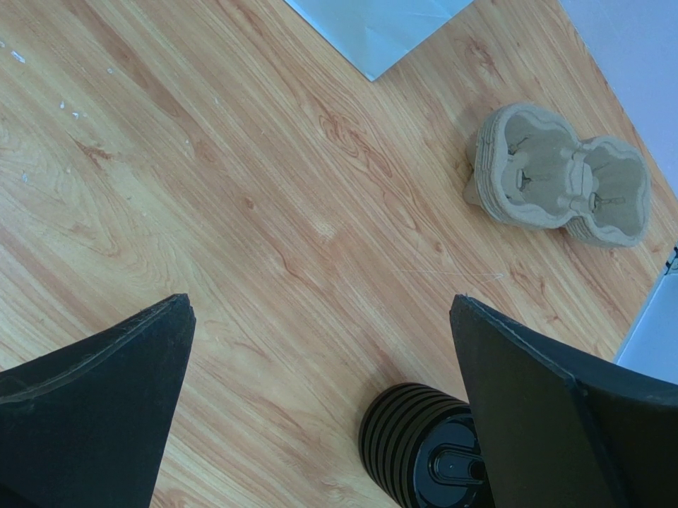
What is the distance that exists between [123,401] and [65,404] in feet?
0.074

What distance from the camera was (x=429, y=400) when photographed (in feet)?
1.121

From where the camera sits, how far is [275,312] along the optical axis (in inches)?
13.95

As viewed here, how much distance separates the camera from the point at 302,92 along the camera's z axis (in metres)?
0.376

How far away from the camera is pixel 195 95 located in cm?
33.6

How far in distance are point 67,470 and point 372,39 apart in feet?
1.174

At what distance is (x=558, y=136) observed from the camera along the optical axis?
0.426 metres

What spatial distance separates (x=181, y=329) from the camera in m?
0.136

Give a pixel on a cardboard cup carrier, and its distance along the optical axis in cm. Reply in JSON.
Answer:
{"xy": [557, 180], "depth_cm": 42.6}

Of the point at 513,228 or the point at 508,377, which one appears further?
the point at 513,228

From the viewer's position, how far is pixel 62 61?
0.297 m

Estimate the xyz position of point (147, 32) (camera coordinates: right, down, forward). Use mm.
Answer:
(-139, -161, 324)

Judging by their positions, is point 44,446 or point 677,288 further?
point 677,288

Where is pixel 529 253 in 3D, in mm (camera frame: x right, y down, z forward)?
(199, 0, 482)

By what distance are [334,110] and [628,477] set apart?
0.361 metres

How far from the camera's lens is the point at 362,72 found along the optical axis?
15.72 inches

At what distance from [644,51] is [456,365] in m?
0.408

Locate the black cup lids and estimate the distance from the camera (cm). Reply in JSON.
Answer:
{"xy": [426, 449], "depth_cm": 31.9}

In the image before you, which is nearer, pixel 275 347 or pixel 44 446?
pixel 44 446
